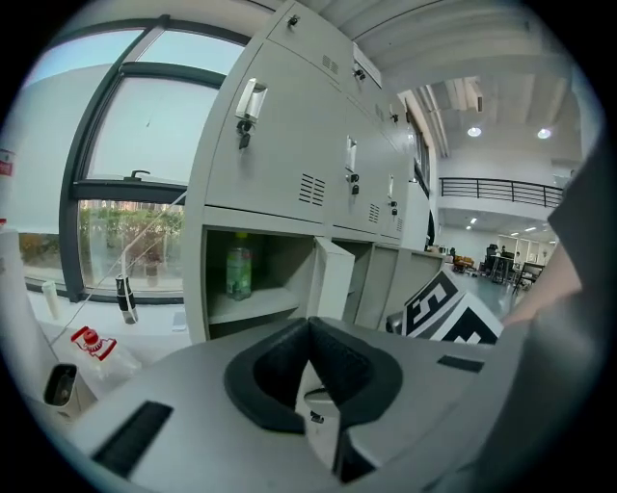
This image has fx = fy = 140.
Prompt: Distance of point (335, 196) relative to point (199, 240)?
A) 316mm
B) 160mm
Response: A

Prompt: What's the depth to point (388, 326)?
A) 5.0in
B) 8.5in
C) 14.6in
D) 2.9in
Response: A

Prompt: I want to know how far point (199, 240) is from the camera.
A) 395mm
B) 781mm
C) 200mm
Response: C

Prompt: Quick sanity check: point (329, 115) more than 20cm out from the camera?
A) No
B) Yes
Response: B

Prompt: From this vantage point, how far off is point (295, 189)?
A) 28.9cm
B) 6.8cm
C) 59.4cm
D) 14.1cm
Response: A

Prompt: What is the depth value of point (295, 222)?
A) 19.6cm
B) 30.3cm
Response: B

